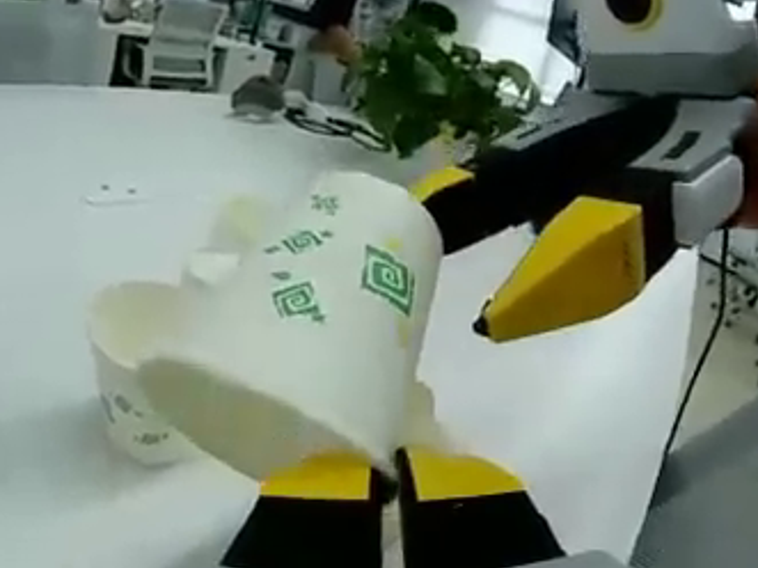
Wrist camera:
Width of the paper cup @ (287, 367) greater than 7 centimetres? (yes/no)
no

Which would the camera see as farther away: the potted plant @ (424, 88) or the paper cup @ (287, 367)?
the potted plant

